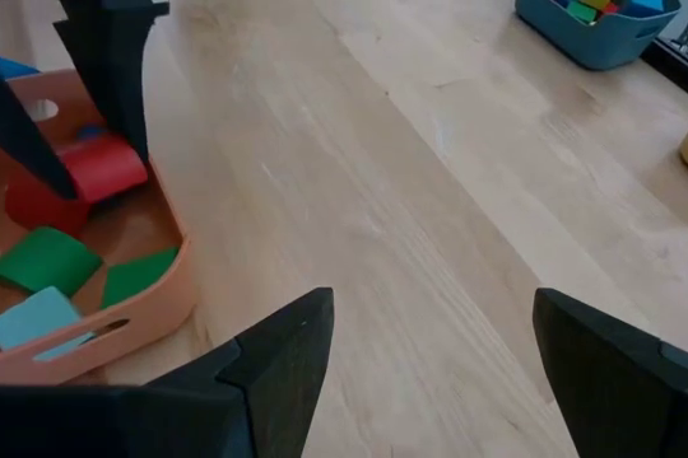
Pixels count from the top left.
**In a horizontally flipped, selfie-style version of this photo, is the blue block located at (45, 313) on the left or right?
A) right B) left**
A

**Suppose two copies of the red block located at (102, 160) slid sideways at the same speed in opposite directions. Which way, right or left, is the one that exits the photo first going?
A) left B) right**
A

**Should a stitched panorama frame go on the right or left edge to reveal more space on the blue block located at (45, 313)'s side of the gripper?
A) left B) right**
A

